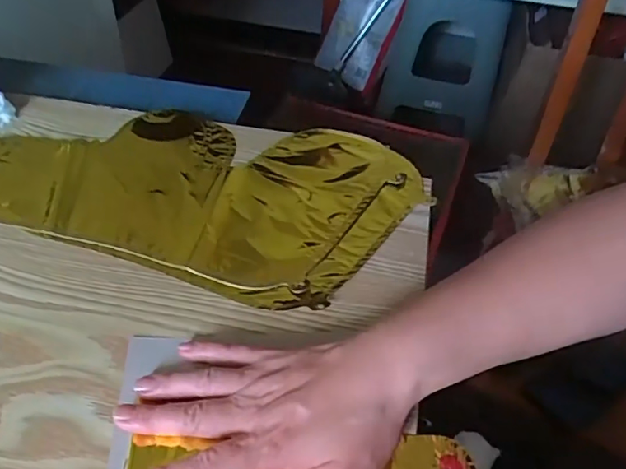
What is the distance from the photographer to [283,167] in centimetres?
49.2

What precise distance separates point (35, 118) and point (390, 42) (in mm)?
1740

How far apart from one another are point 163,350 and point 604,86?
1.744m

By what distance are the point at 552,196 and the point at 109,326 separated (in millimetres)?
760

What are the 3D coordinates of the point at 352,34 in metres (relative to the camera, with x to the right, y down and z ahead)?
(0.158, -0.801, 2.103)

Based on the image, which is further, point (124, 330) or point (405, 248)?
point (405, 248)

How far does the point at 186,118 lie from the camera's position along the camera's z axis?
1.780 ft

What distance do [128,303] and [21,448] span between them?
11.5cm

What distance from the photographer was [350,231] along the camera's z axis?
436mm

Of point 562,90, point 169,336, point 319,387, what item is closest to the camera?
point 319,387

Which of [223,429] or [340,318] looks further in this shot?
[340,318]

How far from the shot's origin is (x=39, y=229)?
0.421m

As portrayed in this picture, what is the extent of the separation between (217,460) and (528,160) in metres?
0.821

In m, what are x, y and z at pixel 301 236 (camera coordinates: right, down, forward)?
(-0.010, 0.002, 0.431)

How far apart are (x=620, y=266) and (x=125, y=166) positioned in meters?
0.402

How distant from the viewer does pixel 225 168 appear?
0.487m

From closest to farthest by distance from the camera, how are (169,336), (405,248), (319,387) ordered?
(319,387) → (169,336) → (405,248)

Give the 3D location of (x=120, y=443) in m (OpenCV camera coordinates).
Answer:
(-0.114, 0.124, 0.303)

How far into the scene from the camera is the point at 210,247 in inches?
16.38

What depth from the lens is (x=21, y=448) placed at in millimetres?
298

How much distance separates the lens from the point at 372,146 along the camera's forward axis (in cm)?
51.9

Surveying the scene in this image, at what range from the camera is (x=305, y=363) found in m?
0.311

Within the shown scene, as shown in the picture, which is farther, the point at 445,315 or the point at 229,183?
the point at 229,183
